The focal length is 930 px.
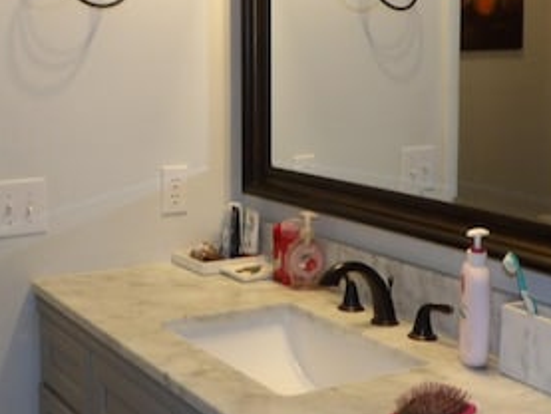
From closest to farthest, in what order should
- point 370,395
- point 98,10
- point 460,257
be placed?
point 370,395
point 460,257
point 98,10

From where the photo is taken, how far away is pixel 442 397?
4.59 feet

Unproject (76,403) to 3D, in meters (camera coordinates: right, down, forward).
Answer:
(-0.42, 0.41, 1.94)

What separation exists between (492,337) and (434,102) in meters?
0.48

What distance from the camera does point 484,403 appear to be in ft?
4.74

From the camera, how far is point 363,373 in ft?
5.77

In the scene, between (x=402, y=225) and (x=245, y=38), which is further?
(x=245, y=38)

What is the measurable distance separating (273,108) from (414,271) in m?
0.61

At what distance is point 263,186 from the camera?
227 centimetres

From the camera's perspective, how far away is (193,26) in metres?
2.22

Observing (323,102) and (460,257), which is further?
(323,102)

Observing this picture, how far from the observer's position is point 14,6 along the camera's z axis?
6.47 ft

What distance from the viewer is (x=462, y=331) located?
5.23ft

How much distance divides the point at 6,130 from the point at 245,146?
60 cm

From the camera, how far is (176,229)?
2.28 meters

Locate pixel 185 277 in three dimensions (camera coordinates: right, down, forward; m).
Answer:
(-0.21, 0.16, 2.15)

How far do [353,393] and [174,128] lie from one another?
97 cm

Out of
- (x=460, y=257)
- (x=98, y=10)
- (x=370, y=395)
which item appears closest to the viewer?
(x=370, y=395)

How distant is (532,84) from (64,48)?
1.02m

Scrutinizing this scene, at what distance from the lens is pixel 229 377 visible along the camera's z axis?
1.53 meters

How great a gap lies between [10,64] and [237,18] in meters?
0.58

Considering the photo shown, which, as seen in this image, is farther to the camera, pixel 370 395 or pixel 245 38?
pixel 245 38

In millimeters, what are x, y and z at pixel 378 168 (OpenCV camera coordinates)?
(213, -82, 1965)
